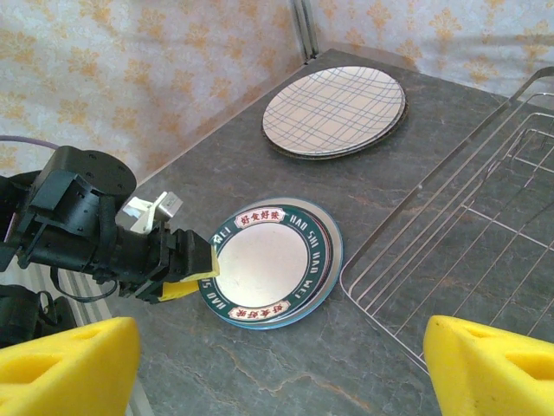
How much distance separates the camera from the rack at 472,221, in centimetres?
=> 43.8 cm
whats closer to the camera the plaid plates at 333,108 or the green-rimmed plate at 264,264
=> The green-rimmed plate
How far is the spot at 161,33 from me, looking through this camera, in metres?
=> 0.650 m
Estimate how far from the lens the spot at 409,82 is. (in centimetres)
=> 65.2 cm
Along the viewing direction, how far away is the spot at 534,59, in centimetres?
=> 49.5 cm
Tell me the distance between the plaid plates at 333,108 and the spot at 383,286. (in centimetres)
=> 34.7 cm
